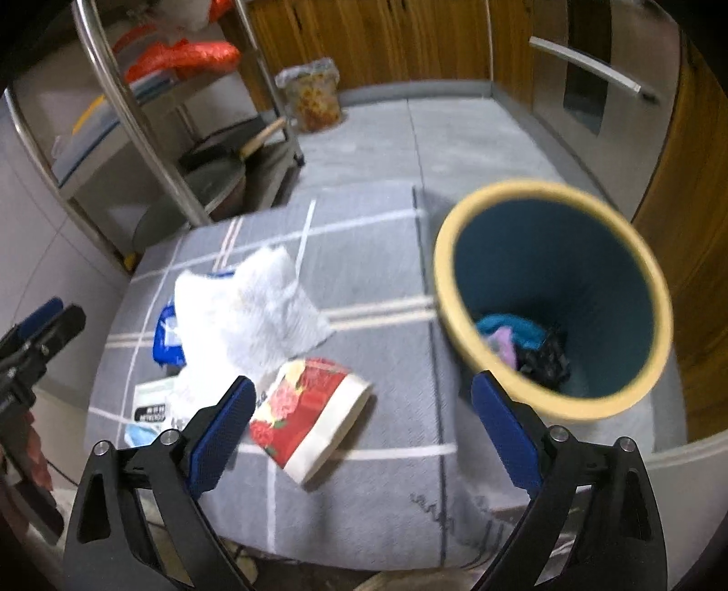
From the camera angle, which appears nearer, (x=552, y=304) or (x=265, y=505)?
(x=265, y=505)

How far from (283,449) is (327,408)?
45 mm

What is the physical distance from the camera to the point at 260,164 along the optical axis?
28.72 inches

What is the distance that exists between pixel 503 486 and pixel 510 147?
94.8 cm

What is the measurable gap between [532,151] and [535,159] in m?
0.054

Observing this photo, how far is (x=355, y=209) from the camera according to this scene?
0.330 m

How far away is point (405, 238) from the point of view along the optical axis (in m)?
0.288

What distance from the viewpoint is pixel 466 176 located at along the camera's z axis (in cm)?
69.2

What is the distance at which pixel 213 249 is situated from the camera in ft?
1.173

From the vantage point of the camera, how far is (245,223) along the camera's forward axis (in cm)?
37.1

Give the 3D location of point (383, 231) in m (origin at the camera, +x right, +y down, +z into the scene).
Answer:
(0.020, -0.076, 0.301)

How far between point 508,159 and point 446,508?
905 millimetres

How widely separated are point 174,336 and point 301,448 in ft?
0.644

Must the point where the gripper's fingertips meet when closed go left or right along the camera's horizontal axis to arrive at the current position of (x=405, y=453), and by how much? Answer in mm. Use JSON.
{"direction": "right", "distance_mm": 28}

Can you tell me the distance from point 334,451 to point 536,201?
327 millimetres

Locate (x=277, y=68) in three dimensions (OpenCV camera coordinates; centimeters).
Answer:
(-42.3, -111.6, 95.6)

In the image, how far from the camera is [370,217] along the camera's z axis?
0.317 m

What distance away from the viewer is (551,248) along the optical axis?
11.85 inches

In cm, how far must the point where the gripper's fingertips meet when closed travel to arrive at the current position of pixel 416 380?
9.3

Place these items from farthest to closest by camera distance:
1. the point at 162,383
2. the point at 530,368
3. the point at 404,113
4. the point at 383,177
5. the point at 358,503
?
the point at 404,113, the point at 383,177, the point at 530,368, the point at 162,383, the point at 358,503

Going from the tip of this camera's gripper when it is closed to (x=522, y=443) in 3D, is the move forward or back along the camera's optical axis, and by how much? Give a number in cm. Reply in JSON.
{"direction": "back", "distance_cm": 6.4}

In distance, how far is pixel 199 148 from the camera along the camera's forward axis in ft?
2.207

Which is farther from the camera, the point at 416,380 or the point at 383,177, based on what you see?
the point at 383,177

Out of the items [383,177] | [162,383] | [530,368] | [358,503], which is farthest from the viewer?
[383,177]

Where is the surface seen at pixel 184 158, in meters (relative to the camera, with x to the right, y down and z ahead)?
(-0.581, -0.456, 0.676)

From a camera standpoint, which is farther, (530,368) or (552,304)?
(552,304)

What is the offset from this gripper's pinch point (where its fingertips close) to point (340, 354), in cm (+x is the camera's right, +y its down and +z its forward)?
(-2.3, 1.0, 10.7)
